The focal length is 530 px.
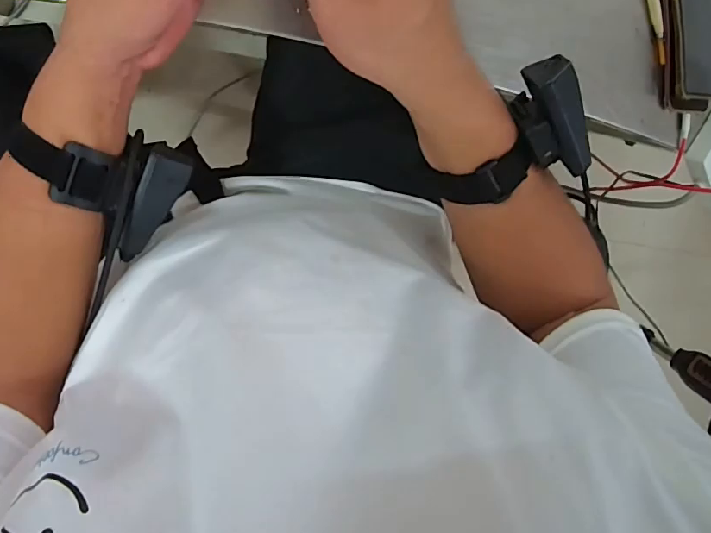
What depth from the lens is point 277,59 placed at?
0.47m

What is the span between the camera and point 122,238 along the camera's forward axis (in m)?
0.31

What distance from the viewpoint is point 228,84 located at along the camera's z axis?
981mm

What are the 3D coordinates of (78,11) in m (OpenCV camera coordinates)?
(-0.142, -0.134, 0.226)

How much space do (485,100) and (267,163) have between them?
0.741ft

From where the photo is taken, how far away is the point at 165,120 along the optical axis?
969 millimetres

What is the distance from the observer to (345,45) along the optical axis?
255 millimetres

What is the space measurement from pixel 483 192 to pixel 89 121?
235 millimetres

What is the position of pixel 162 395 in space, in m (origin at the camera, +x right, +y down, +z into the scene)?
(-0.091, 0.066, 0.245)

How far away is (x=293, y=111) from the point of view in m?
0.45

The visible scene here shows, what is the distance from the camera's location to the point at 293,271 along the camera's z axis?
30.1 cm

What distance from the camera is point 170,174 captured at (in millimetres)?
307

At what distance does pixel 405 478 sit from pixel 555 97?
21.9 centimetres

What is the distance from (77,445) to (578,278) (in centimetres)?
30.9

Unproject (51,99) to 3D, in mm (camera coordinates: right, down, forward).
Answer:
(-164, -90, 245)

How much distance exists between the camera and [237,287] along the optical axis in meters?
0.28
